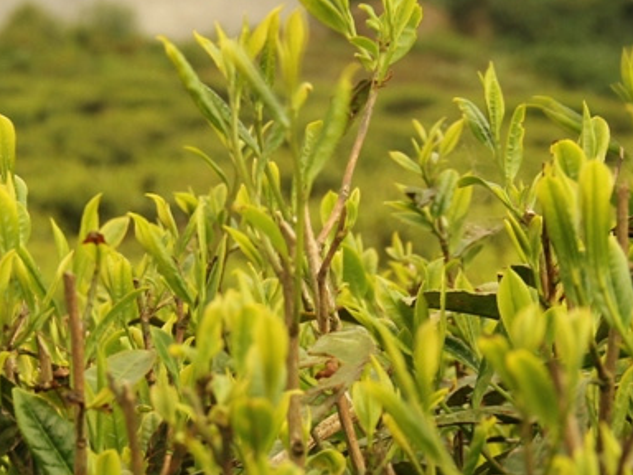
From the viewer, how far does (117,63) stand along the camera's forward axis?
26.2 metres

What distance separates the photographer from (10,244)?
994mm

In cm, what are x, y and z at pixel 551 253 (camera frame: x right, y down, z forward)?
(18, 1, 112)

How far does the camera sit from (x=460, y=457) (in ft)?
3.75

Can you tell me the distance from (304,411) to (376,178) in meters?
13.8

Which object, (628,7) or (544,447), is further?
(628,7)

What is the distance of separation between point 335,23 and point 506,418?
12.1 inches

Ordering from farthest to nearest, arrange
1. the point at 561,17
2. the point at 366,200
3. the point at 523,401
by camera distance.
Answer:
the point at 561,17 > the point at 366,200 > the point at 523,401

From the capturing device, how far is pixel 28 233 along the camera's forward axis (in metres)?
1.06

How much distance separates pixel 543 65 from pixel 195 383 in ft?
101

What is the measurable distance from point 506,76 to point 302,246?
27086mm

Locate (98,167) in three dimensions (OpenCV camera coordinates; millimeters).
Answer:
(-2628, -852, 17009)

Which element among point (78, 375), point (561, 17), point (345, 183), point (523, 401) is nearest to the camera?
point (523, 401)

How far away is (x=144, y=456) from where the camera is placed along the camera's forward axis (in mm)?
986

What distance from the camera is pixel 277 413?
2.33ft

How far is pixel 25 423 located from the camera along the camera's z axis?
95cm

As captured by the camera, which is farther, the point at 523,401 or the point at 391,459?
the point at 391,459

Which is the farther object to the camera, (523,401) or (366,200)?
(366,200)

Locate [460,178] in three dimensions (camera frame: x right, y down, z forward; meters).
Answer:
(0.12, -0.05, 1.25)

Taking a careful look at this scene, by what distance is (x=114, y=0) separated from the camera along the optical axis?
3127 centimetres

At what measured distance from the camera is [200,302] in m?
1.08

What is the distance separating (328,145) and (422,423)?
0.24 m

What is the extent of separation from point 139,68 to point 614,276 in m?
25.3
